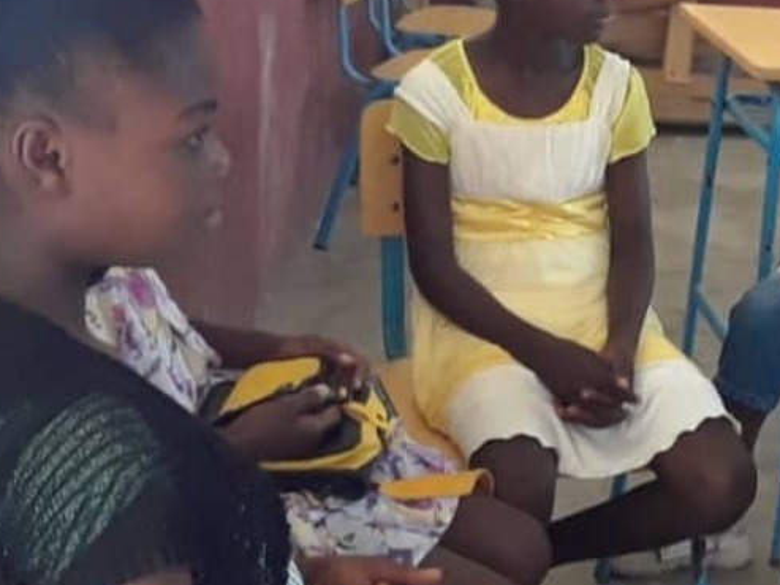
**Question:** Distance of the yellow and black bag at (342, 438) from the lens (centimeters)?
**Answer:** Depth: 218.2 centimeters.

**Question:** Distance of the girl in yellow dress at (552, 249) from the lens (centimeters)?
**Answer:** Depth: 262.2 centimeters.

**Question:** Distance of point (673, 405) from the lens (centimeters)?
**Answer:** Depth: 251.9 centimeters.

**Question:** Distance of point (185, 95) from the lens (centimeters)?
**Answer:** Depth: 165.6 centimeters.

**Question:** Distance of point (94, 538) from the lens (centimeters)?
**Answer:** Depth: 153.8 centimeters.

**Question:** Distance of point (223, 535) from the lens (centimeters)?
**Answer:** Depth: 161.8 centimeters.

